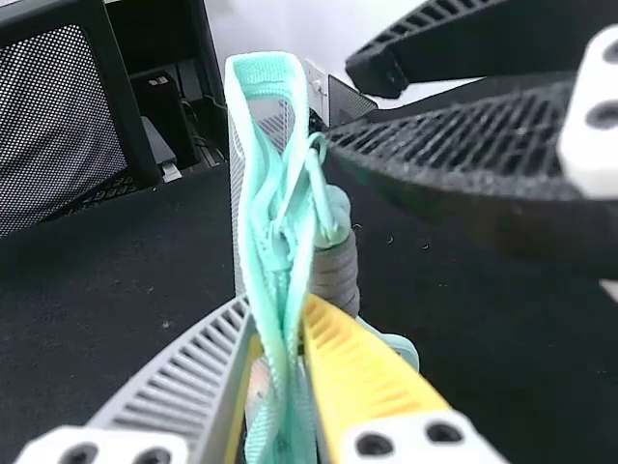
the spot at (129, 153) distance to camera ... 68.6 cm
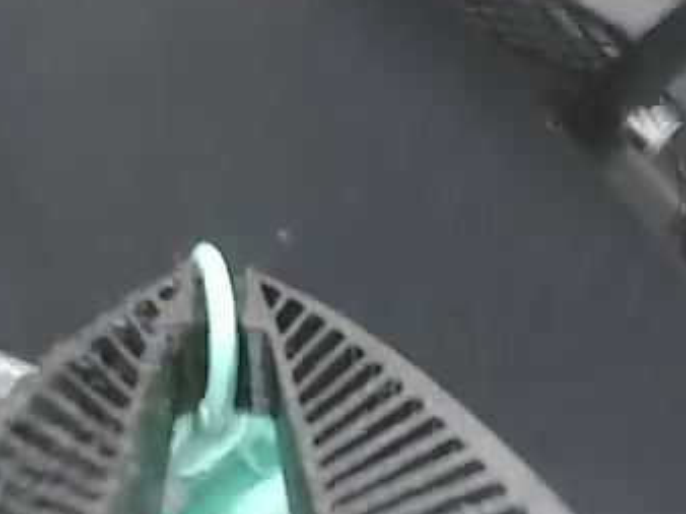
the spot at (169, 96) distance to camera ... 42.0 cm
